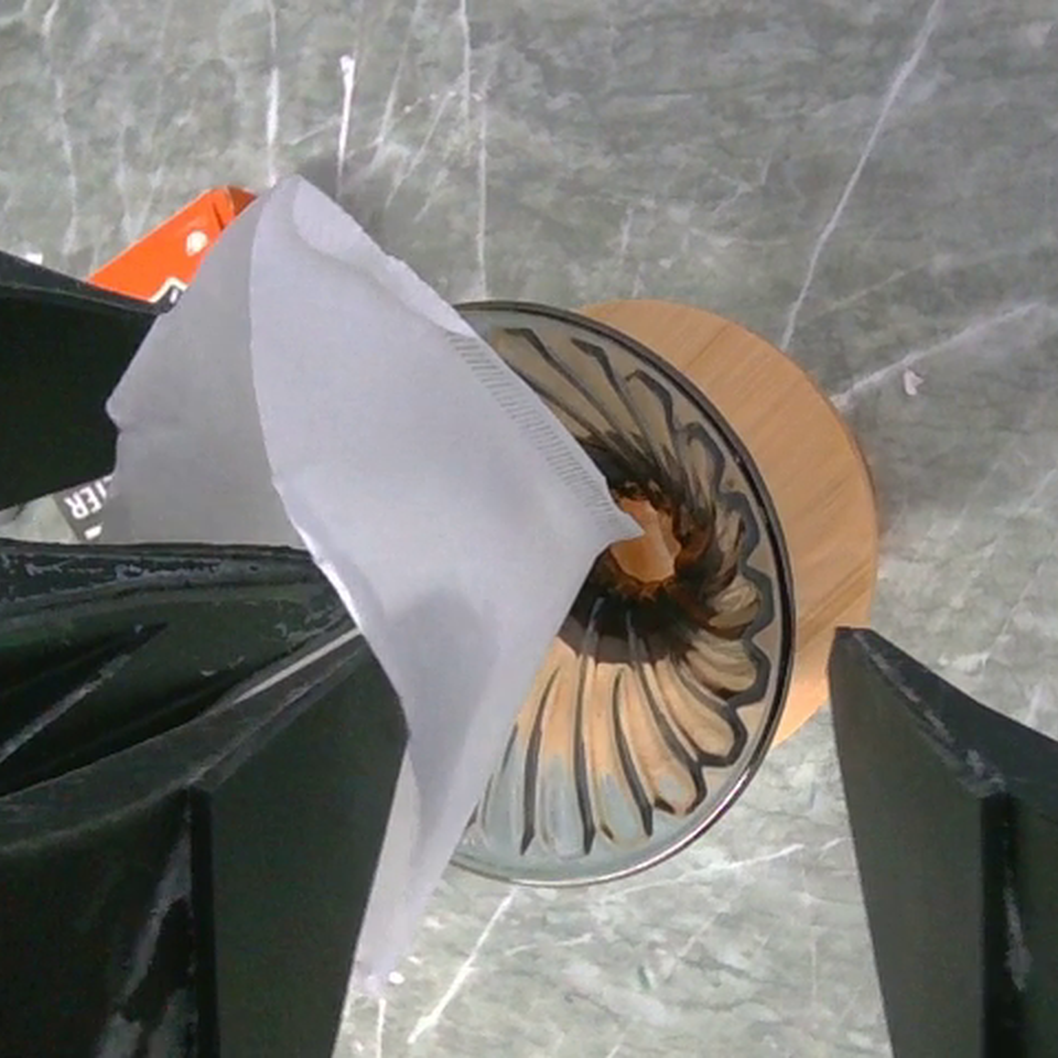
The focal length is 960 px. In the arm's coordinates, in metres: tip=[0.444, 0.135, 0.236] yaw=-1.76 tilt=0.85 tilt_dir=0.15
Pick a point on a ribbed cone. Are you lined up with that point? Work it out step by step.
Ribbed cone: at (677, 596)
Spot straight below the gripper: (858, 528)
Offset right in the picture ≈ -0.020 m
Offset up in the picture ≈ -0.005 m
Picture right, in the arm's axes = (cos(yaw), sin(yaw)) = (cos(-1.76), sin(-1.76)) = (-0.188, -0.982)
Picture up, in the arm's axes = (-sin(yaw), cos(yaw)) = (0.982, -0.188)
Move = offset right × picture right + offset up × picture up = -0.020 × (-0.188, -0.982) + (-0.005) × (0.982, -0.188) = (-0.001, 0.021) m
Goal = tip + move = (0.444, 0.135) + (-0.001, 0.021) = (0.443, 0.156) m
Length of the move = √((-0.001)² + 0.021²) = 0.021 m
Lined up (within 0.02 m)? 0.021 ≥ 0.02, so no
